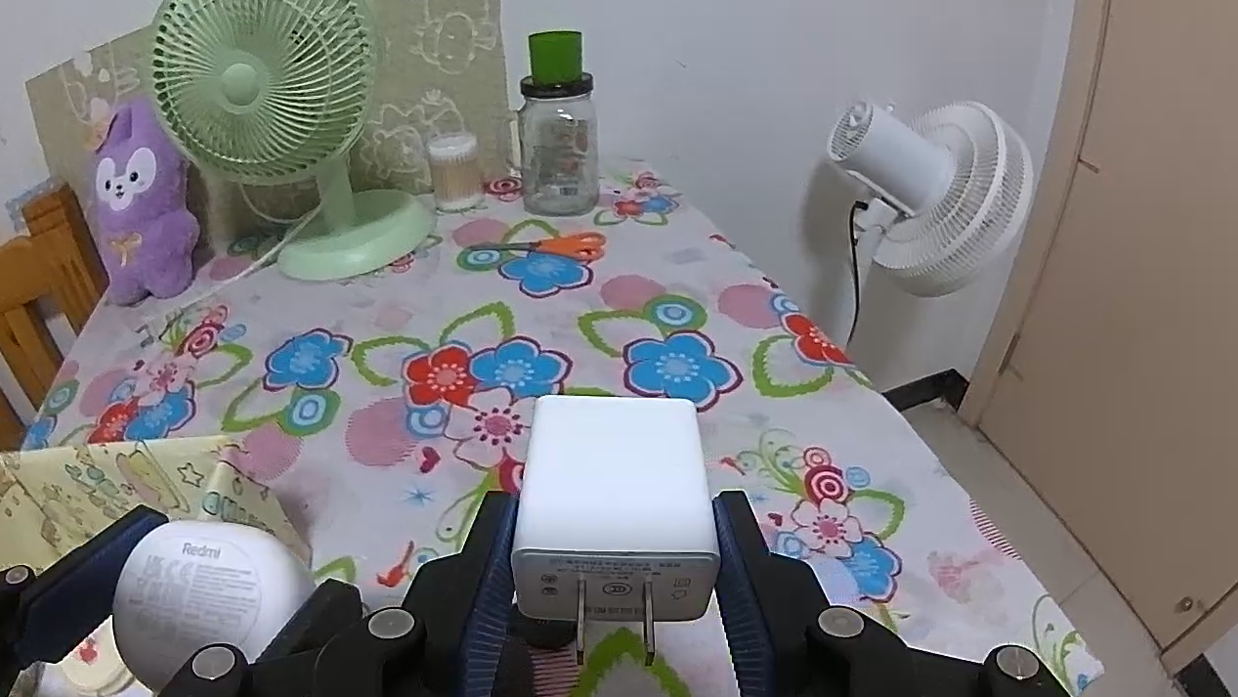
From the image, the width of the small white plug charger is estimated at 4 centimetres.
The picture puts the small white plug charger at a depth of 11 centimetres.
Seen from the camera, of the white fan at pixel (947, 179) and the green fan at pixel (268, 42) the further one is the white fan.
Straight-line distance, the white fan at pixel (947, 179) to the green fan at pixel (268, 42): 76 centimetres.
